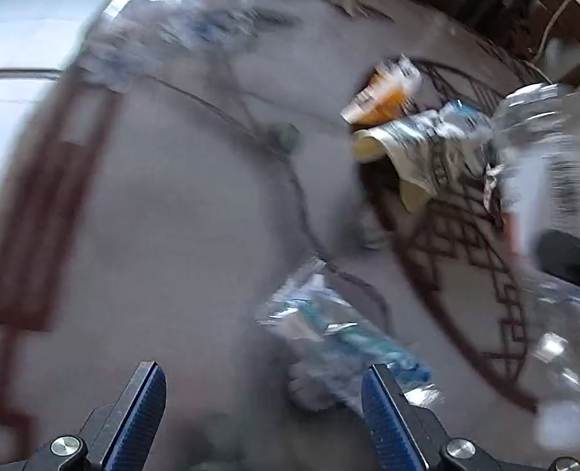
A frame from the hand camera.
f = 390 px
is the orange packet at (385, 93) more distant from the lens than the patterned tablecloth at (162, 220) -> yes
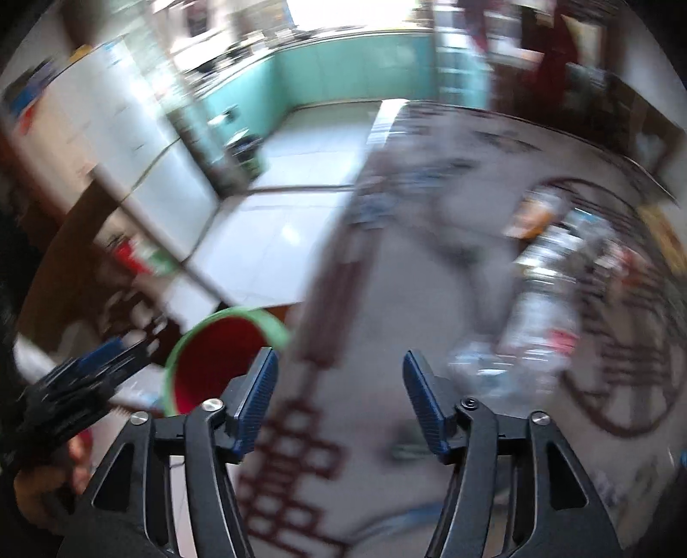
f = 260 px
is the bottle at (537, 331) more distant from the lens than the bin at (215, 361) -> no
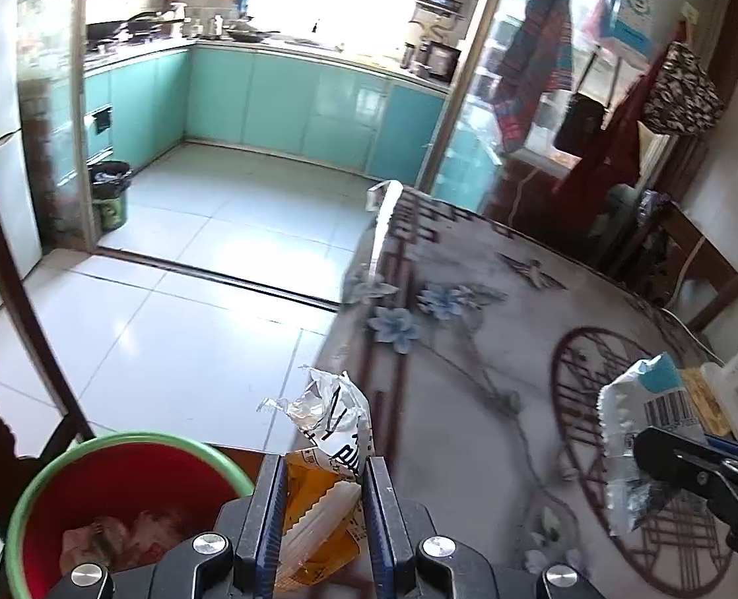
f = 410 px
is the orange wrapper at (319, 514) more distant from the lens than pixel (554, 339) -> no
